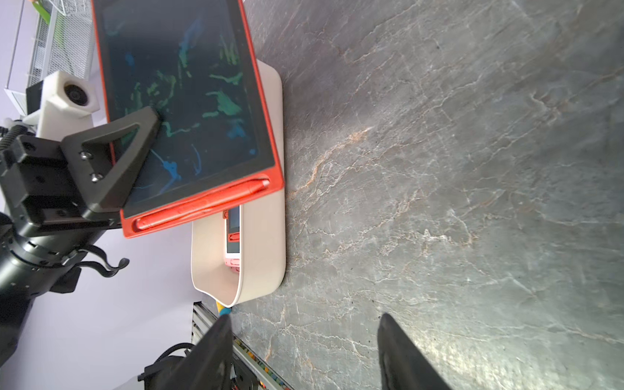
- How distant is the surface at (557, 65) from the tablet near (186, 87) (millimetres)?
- I get 243 mm.
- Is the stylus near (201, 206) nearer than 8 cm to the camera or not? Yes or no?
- no
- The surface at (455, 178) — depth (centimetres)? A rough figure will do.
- It's roughly 20 cm from the lens.
